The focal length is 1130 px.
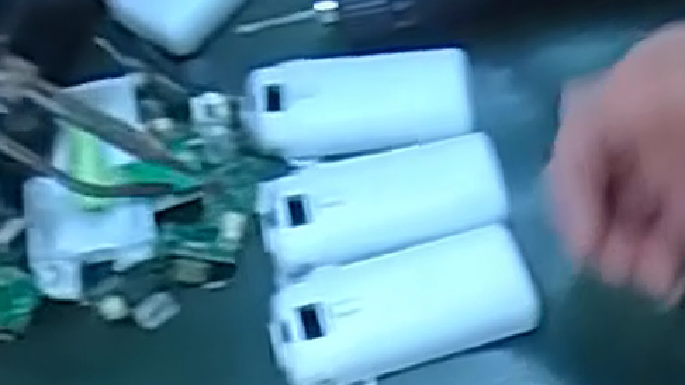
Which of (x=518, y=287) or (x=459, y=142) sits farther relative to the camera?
(x=459, y=142)

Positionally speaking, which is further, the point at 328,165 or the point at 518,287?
the point at 328,165

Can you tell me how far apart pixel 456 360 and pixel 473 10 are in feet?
0.52

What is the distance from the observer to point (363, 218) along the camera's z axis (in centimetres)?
44.2

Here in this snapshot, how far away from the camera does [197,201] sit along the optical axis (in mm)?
456

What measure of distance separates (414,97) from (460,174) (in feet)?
0.14

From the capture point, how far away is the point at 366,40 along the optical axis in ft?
1.60

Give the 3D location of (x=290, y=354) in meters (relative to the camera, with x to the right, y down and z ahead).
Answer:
(-0.018, 0.058, 0.413)

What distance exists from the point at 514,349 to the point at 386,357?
0.158 feet

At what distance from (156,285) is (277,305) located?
4.9 centimetres

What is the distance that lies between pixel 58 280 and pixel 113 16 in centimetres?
12.0

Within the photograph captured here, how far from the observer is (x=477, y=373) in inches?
16.37

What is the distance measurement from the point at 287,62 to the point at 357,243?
0.10 m

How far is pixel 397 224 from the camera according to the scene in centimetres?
44.0

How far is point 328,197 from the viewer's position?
0.45 m

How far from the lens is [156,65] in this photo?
0.49m

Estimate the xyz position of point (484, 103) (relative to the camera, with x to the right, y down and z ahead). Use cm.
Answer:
(5.9, -3.7, 46.7)

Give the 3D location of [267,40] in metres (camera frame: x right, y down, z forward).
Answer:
(-0.032, -0.066, 0.491)

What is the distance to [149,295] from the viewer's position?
0.44 m

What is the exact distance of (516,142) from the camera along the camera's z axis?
461 mm
